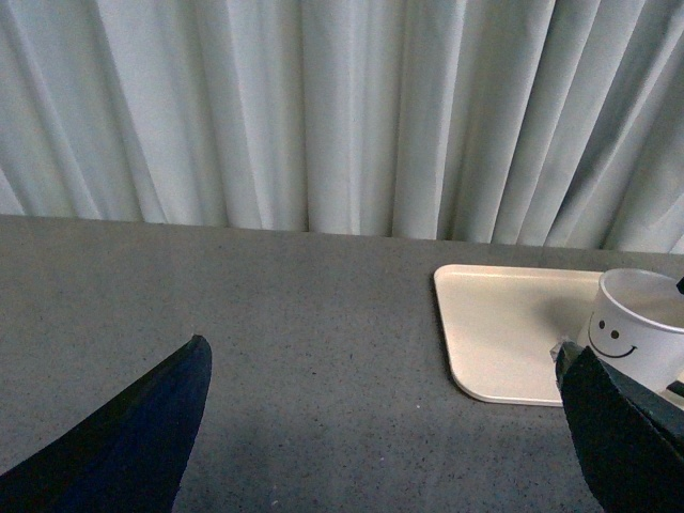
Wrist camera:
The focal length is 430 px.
[request] How far in front of the tool tip does the mug sit along the gripper's axis, ignoring sideways offset (centimeters)? Tell me briefly.
[reply] Still 19.7 centimeters.
[request] The mug, left of the hand or right of it? Tell me briefly.
[reply] Right, that's it.
